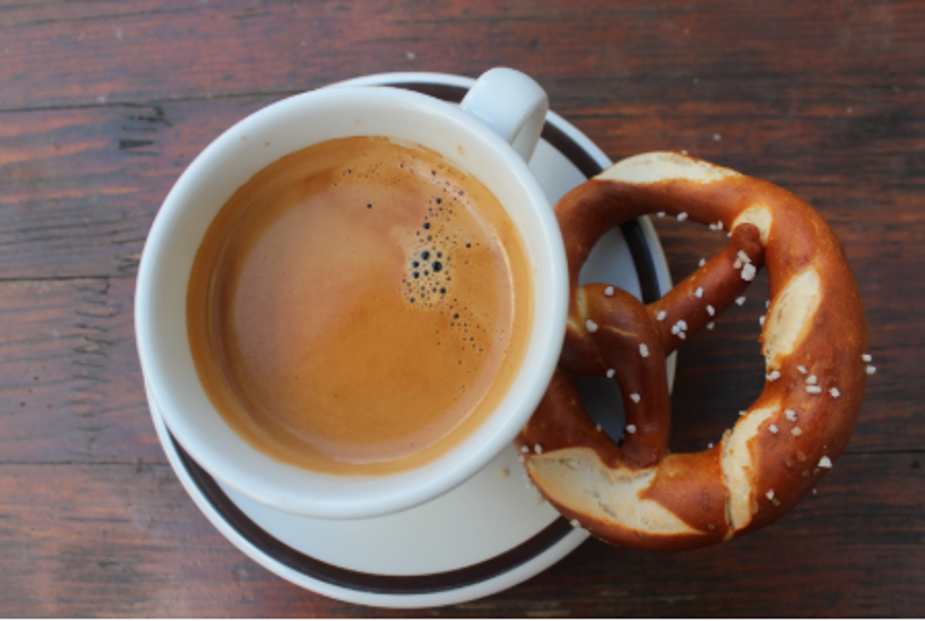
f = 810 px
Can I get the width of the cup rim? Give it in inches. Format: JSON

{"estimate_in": 3.7}

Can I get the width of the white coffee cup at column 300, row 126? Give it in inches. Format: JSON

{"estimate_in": 3.7}

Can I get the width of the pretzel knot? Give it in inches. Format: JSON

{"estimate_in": 3.9}

